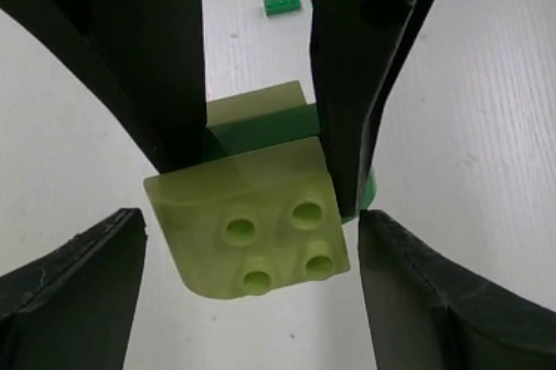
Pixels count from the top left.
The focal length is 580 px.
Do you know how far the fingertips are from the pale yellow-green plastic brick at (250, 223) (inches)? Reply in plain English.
The distance separating the pale yellow-green plastic brick at (250, 223) from the fingertips is 0.3 in.
